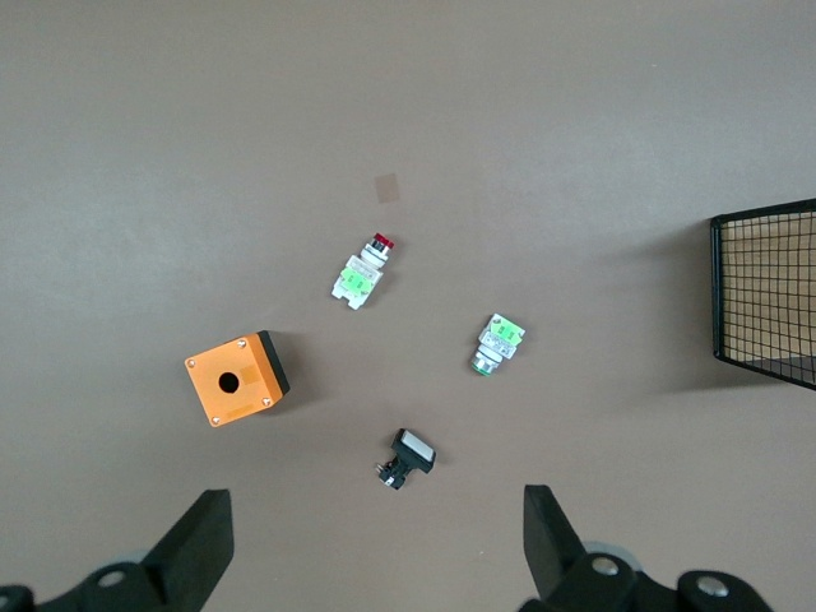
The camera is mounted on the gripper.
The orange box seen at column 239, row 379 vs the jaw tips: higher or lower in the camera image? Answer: higher
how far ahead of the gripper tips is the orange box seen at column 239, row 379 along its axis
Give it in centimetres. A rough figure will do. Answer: 34 cm
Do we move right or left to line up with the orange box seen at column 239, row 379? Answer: left
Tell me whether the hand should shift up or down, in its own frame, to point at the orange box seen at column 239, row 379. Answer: down
